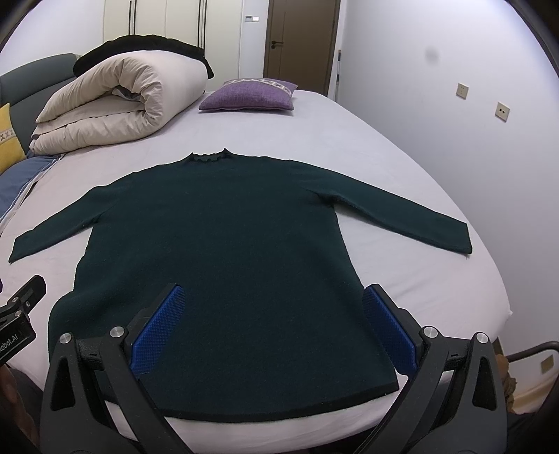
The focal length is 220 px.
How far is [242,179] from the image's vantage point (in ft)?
1.775

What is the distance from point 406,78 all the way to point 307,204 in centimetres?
189.8

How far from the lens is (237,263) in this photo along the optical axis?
0.365m

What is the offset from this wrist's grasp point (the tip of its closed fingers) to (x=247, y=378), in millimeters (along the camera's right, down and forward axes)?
(-36, 156, 100)

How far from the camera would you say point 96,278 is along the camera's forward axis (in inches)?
11.50

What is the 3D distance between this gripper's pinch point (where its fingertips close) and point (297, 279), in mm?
234

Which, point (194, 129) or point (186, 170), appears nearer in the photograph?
point (186, 170)

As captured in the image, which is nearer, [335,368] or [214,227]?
[335,368]

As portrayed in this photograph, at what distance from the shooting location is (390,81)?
151.7 cm

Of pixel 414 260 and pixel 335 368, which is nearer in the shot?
pixel 335 368

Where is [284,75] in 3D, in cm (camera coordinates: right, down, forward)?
(15.0, -221.0, 250.1)

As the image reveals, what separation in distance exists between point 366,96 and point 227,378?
2743 mm

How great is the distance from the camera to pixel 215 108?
3.205ft

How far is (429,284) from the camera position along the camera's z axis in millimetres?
366

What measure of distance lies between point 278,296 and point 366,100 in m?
2.582

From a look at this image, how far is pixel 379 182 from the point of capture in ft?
2.011

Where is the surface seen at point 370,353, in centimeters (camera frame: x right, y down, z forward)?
(14.1, 18.1, 25.7)

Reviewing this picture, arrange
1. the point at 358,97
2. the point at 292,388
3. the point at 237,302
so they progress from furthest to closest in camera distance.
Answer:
the point at 358,97 → the point at 237,302 → the point at 292,388

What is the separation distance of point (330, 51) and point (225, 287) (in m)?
3.398

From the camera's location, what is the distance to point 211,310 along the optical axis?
0.970ft

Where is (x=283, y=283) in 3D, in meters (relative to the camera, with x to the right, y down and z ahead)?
(0.015, 0.087, 0.346)

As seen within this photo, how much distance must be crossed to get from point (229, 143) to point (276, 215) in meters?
0.413

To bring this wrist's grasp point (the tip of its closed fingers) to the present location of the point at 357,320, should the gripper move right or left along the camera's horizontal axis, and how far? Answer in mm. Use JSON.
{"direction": "right", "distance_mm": 130}

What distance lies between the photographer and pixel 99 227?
0.384 m

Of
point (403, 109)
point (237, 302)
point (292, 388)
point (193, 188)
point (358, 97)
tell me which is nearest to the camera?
point (292, 388)

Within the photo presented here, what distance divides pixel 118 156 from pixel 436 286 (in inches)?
42.14

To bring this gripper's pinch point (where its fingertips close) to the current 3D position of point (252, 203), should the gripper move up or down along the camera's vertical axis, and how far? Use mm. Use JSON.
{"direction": "up", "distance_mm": 95}
